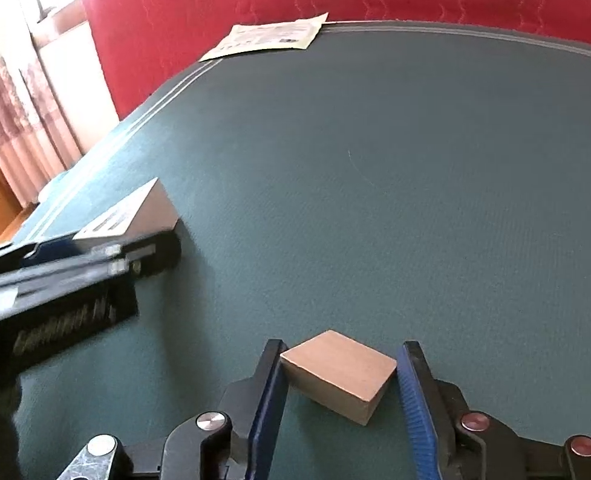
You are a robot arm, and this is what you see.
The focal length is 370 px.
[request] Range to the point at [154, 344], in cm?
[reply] 15.6 centimeters
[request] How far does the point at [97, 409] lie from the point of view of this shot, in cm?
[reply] 13.9 centimeters
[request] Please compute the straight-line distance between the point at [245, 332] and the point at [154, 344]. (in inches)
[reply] 1.8 inches
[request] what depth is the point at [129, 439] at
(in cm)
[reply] 12.7 centimeters
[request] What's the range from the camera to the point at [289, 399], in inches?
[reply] 5.0 inches
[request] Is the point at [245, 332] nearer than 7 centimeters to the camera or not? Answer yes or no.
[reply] No
